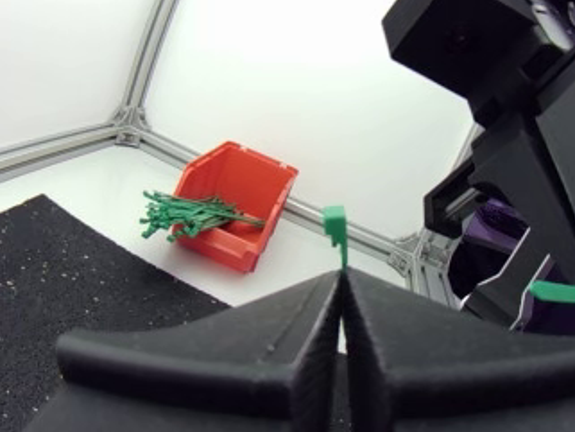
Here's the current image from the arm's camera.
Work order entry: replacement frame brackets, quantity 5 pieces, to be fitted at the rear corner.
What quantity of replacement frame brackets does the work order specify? The work order specifies 5 pieces.
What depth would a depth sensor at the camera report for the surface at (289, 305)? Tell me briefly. About 7.3 centimetres from the camera.
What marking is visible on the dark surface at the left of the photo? Scattered light specks
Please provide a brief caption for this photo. Robot workspace viewed past gripper jaws
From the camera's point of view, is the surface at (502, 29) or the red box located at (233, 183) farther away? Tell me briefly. Looks like the red box located at (233, 183).
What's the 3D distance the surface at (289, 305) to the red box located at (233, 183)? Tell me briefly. Close to 69.3 centimetres.
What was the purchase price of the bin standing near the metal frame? The photo cannot show its price.
